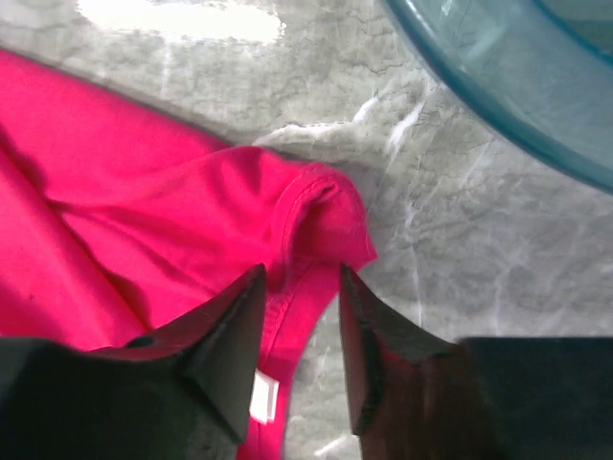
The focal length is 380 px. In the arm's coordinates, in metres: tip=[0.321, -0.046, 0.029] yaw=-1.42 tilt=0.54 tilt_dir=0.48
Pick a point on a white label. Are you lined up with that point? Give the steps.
White label: at (262, 409)
Going straight down, the gripper lands at: (306, 263)
Gap right in the picture ≈ -0.019 m
Gap up in the picture ≈ -0.070 m
Picture right, in the arm's axes = (cos(yaw), sin(yaw)) = (cos(-1.42), sin(-1.42)) = (0.150, -0.989)
Picture up, in the arm's axes = (-sin(yaw), cos(yaw)) = (0.989, 0.150)
Move = gap right · picture right + gap up · picture up = -0.019 · (0.150, -0.989) + (-0.070) · (0.989, 0.150) = (-0.072, 0.008) m
New position = tip + move = (0.321, -0.046) + (-0.072, 0.008) = (0.249, -0.038) m
Distance to move = √((-0.072)² + 0.008²) = 0.072 m
Lined up (within 0.02 m)? 0.072 ≥ 0.02, so no
